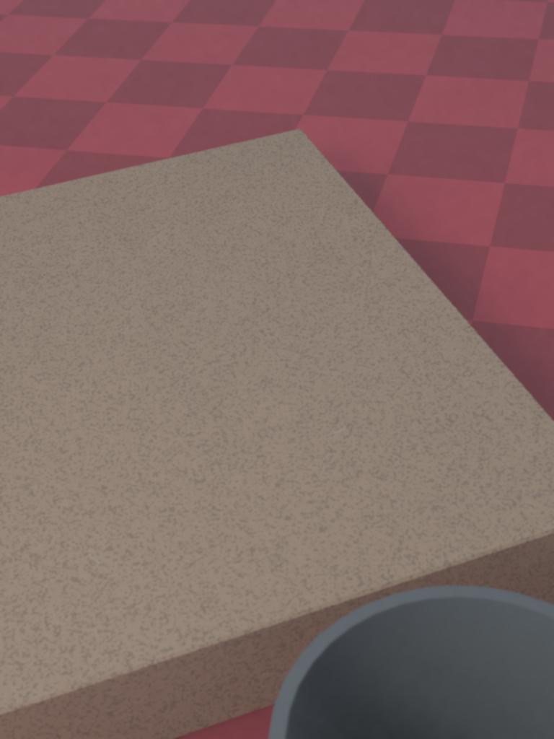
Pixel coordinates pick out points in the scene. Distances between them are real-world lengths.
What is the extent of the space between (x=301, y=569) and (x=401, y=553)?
1.04 inches

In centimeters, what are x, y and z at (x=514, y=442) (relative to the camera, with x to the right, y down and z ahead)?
(6.8, 2.1, 34.5)

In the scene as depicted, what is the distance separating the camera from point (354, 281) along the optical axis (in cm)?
41.4

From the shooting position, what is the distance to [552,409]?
405 millimetres

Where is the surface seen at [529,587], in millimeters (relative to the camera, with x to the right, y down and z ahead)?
(69, 59, 328)

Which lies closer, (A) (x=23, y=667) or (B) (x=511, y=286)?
(A) (x=23, y=667)

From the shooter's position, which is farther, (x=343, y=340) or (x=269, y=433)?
(x=343, y=340)

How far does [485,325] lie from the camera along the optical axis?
1.456 feet

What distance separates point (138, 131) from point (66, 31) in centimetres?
14.1

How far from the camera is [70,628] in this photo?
30.1cm

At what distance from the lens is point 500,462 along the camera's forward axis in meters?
0.339

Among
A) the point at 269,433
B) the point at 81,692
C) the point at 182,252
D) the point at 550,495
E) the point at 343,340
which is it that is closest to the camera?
the point at 81,692

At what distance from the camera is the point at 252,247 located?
43.5 centimetres

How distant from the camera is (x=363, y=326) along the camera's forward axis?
39.3cm

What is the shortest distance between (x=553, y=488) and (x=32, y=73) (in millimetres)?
424

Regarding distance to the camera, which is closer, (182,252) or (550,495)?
(550,495)

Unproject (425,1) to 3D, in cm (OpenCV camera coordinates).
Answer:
(8.6, -21.2, 69.2)

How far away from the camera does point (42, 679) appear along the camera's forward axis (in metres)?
0.289

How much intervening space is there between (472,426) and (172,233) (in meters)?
0.151

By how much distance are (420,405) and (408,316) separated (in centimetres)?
4.6

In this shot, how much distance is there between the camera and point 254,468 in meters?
0.343

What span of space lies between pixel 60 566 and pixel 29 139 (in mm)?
320

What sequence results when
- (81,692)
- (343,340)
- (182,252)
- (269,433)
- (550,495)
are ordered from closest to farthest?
(81,692) < (550,495) < (269,433) < (343,340) < (182,252)
